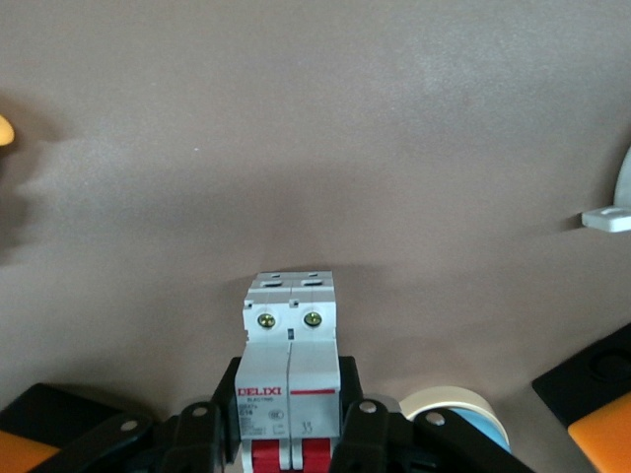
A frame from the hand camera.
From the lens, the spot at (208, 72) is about 0.164 meters away.
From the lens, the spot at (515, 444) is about 0.206 meters away.
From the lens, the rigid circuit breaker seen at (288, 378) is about 0.128 meters away.
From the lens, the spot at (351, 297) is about 0.189 meters away.
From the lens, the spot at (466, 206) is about 0.177 meters away.
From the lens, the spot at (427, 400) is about 0.195 meters away.
